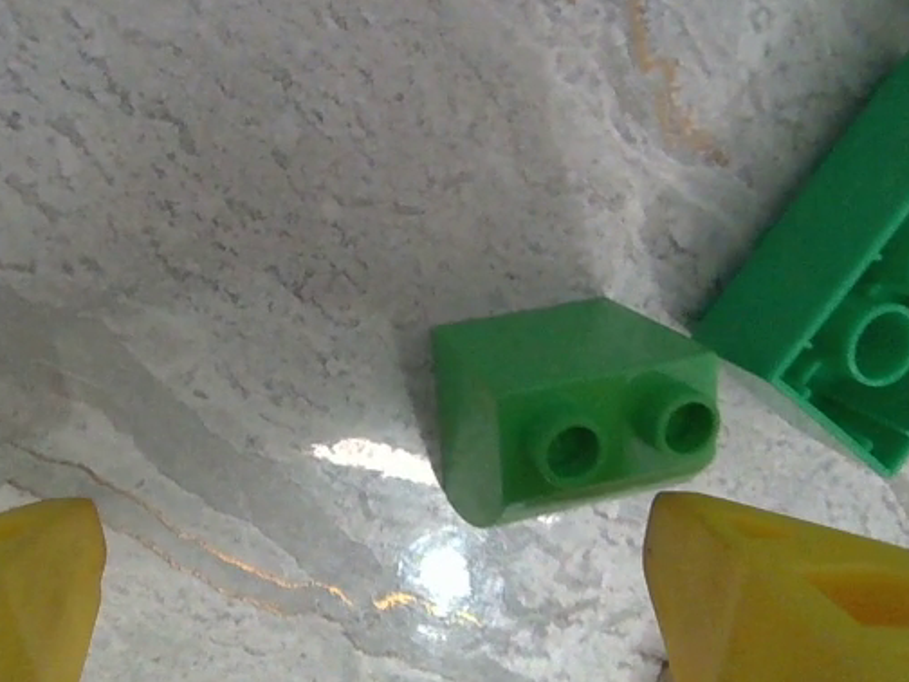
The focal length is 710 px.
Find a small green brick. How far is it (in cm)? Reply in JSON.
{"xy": [569, 412], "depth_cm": 9.1}
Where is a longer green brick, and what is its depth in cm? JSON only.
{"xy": [839, 287], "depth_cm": 10.1}
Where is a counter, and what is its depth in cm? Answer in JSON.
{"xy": [137, 105], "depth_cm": 9.9}
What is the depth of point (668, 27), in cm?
11.2
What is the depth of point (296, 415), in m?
0.114
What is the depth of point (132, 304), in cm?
10.5
